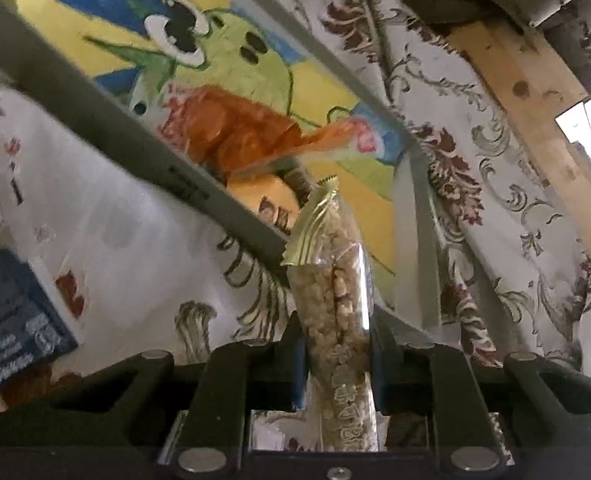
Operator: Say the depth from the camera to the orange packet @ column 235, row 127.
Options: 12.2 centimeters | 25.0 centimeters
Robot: 25.0 centimeters
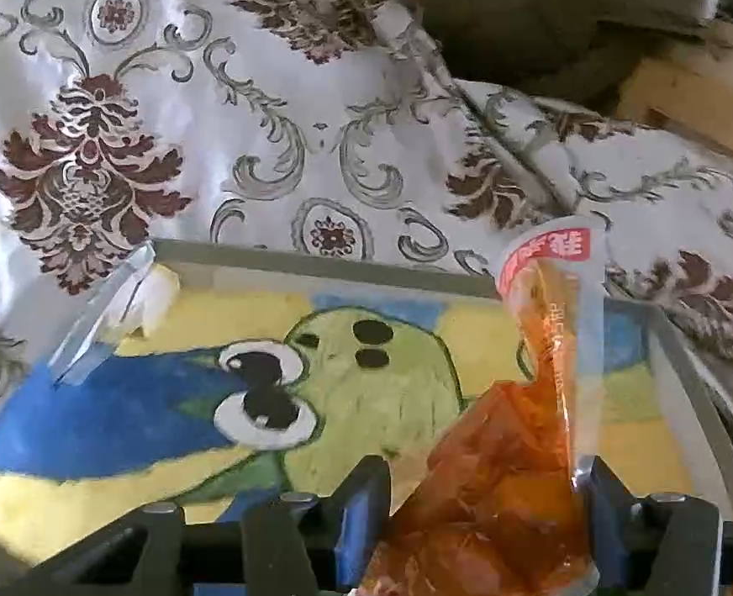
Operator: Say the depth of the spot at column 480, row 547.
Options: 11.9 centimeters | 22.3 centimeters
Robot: 11.9 centimeters
